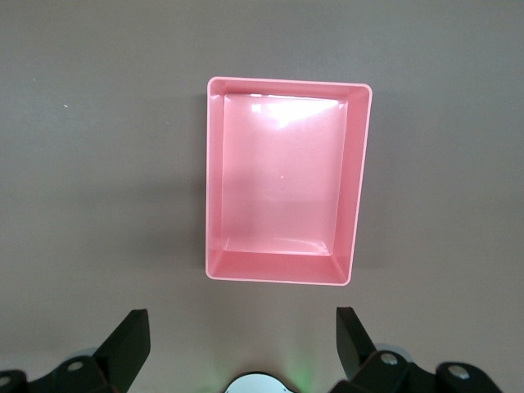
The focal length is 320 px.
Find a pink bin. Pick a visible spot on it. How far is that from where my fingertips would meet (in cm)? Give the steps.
Where the fingertips would meet: pixel (243, 313), depth ≈ 16.4 cm
Pink bin: pixel (359, 180), depth ≈ 49.5 cm
Ahead = object depth - fingertip depth = 49.5 - 16.4 = 33.1 cm
Right of the fingertips ≈ 16.1 cm
Down from the fingertips ≈ -8.7 cm
Distance = sqrt(ahead^2 + right^2 + down^2) = sqrt(33.1^2 + 16.1^2 + (-8.7)^2) = 37.8 cm
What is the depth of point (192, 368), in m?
0.69
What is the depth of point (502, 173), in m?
0.58
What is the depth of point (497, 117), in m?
0.55
